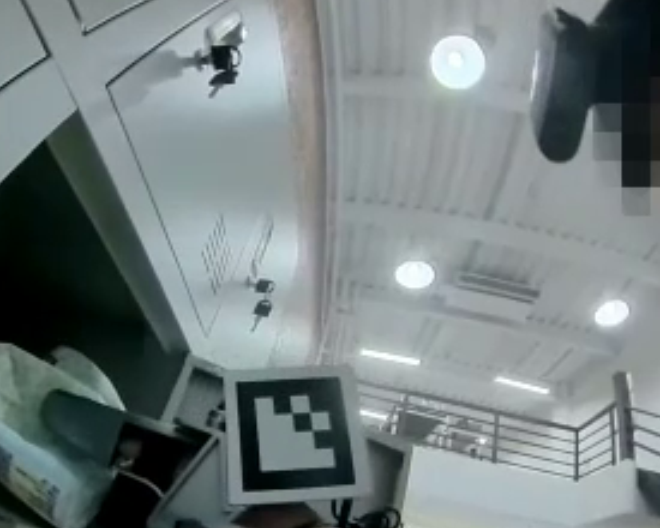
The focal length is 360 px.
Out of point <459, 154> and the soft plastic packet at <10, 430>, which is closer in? The soft plastic packet at <10, 430> is closer.
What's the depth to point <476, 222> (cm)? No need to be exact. 462 cm or so.
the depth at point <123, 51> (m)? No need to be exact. I'd say 0.19 m.
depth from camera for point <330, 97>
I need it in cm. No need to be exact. It's about 373 cm away.
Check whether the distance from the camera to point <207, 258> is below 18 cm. No
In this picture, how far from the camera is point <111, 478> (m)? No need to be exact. Looks like 0.16 m.
